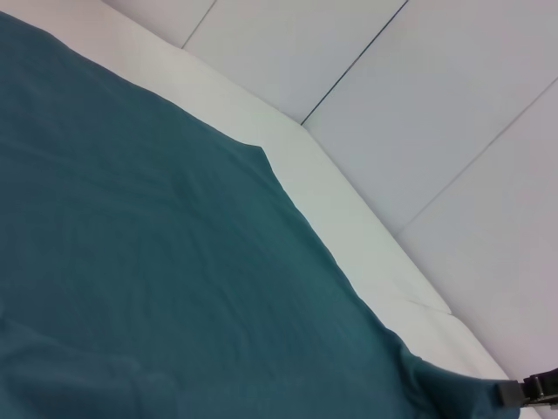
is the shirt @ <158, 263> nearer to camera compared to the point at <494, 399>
Yes.
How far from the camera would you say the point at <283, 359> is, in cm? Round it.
43 centimetres.
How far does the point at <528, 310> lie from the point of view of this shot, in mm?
876 millimetres.
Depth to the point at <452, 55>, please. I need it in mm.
1060 millimetres.
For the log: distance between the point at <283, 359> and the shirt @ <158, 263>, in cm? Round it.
13 centimetres.
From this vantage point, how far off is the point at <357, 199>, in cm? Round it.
109 centimetres.
